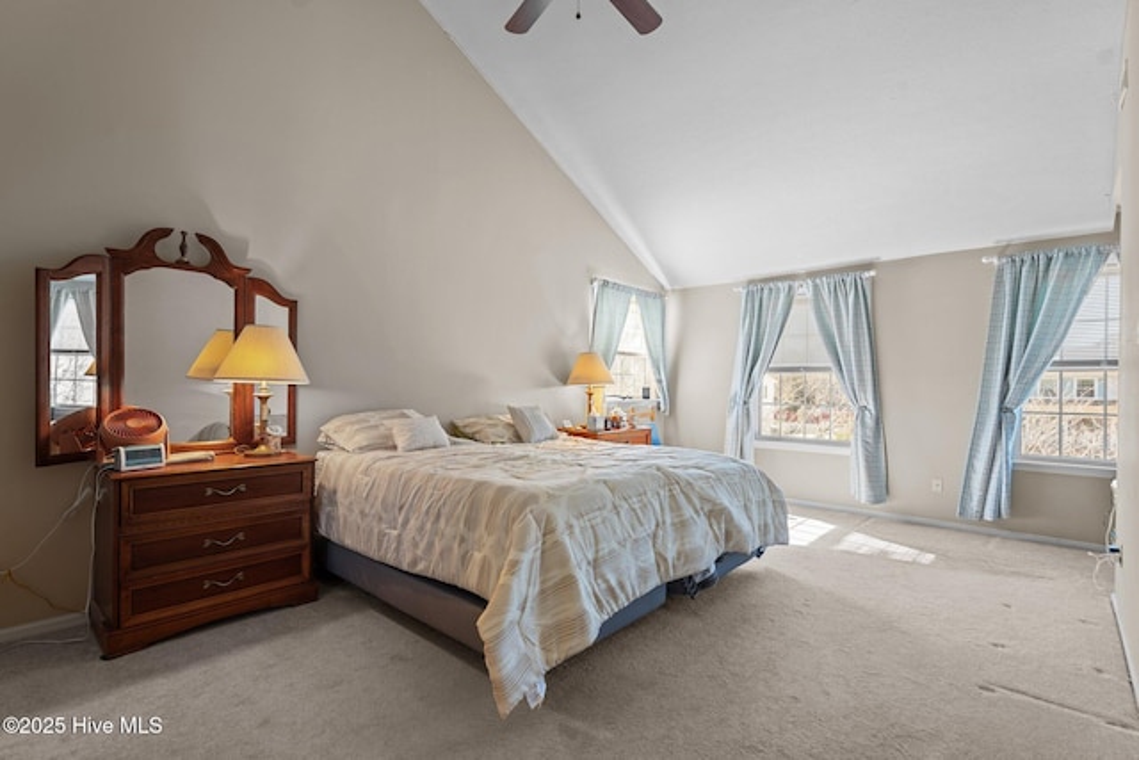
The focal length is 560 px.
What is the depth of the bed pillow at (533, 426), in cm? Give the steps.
Edges: (508, 406), (557, 437)
Real span ~ 42.8 cm
Span in the image = sqrt((557 - 508)**2 + (437 - 406)**2) = 58 px
Depth = focal length * real span / span in the image = 560 * 42.8 / 58 = 413.2 cm
